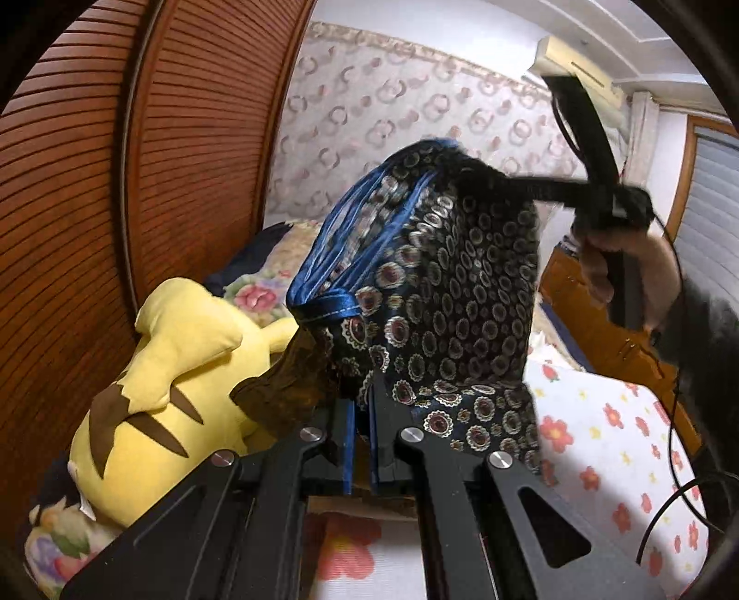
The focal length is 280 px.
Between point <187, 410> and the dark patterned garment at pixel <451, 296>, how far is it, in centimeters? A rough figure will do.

27 centimetres.

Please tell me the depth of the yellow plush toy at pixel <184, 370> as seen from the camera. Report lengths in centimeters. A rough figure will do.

26 centimetres.

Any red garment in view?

No.

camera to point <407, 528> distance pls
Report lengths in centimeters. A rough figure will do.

13 centimetres.

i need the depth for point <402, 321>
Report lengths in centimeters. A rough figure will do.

13 centimetres.

